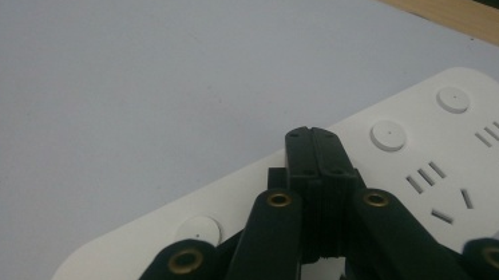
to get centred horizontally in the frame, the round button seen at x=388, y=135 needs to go left.
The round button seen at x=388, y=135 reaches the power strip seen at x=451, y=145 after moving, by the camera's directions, 3 centimetres right, 0 centimetres down and 0 centimetres forward.
